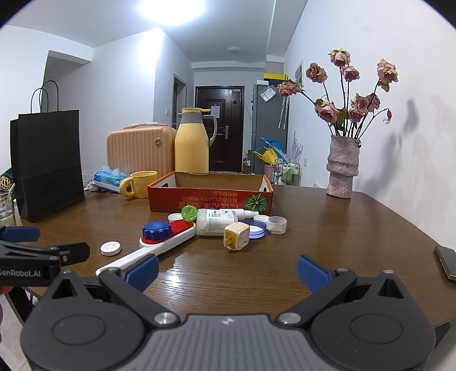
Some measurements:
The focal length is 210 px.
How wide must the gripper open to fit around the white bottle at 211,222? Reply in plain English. Side to side, the width of the white bottle at 211,222 is about 71 millimeters.
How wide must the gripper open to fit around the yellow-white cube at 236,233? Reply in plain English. Side to side, the width of the yellow-white cube at 236,233 is about 48 millimeters.
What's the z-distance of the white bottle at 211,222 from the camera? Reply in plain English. The z-distance from the camera to the white bottle at 211,222 is 415 millimeters.
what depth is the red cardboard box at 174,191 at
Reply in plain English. The depth of the red cardboard box at 174,191 is 526 millimeters.
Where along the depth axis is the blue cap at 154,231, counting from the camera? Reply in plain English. The estimated depth of the blue cap at 154,231 from the camera is 345 millimeters.
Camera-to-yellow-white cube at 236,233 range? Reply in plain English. The z-distance from the camera to the yellow-white cube at 236,233 is 372 millimeters.
